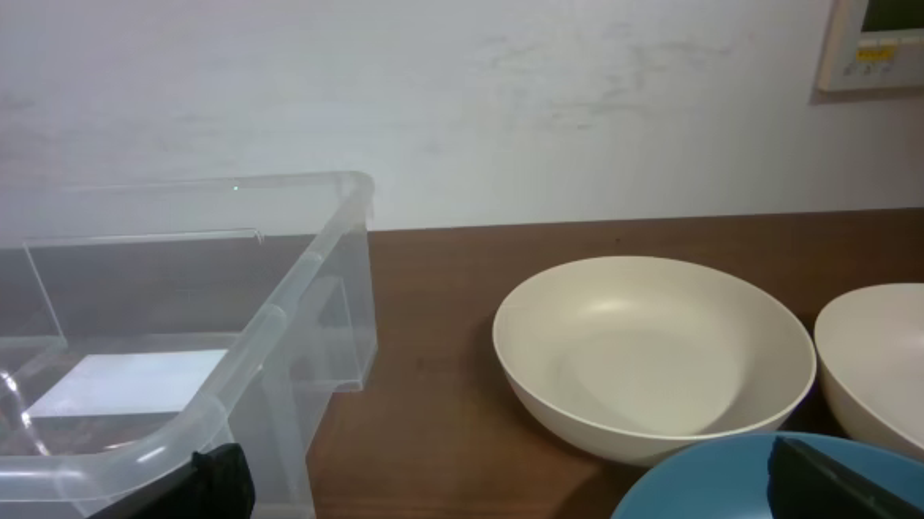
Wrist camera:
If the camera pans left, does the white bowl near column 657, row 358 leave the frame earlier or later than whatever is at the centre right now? earlier
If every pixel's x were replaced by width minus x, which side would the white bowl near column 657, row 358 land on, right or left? left
